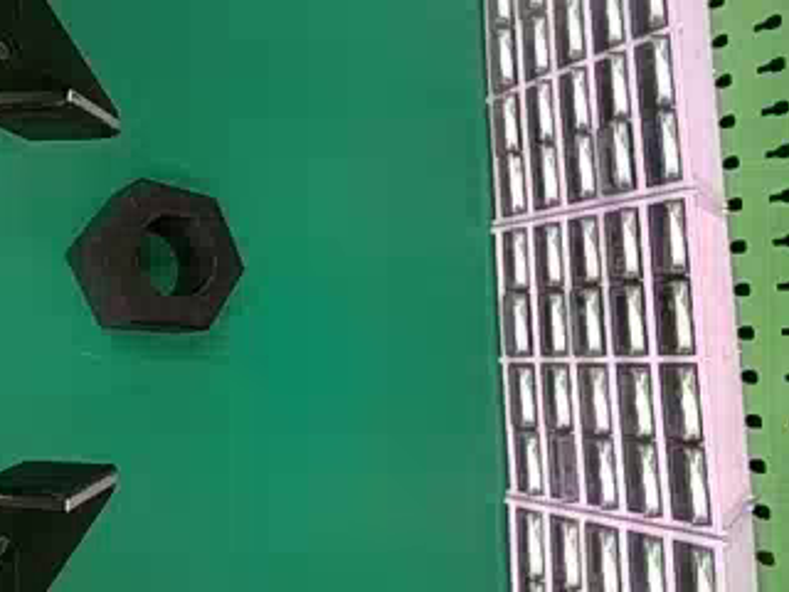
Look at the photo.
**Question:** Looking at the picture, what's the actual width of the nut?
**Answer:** 9.8 centimeters.

